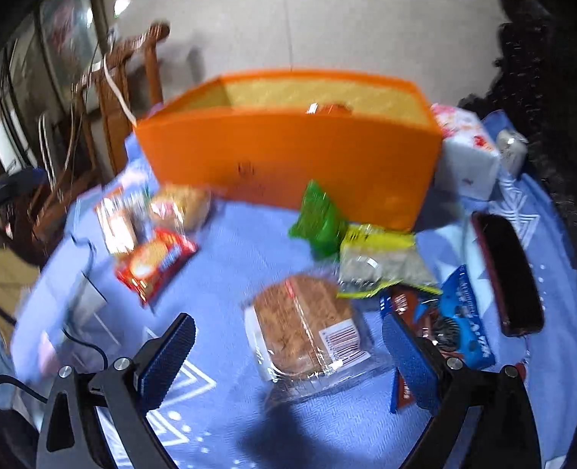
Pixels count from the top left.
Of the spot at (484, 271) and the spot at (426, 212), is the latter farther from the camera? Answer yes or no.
Yes.
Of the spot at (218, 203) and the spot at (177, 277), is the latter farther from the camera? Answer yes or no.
No.
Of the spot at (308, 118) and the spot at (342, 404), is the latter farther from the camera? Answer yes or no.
No.
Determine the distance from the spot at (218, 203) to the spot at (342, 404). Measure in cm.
25.2cm.
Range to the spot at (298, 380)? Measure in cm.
12.9cm.
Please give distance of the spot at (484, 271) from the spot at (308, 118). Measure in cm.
22.6cm.
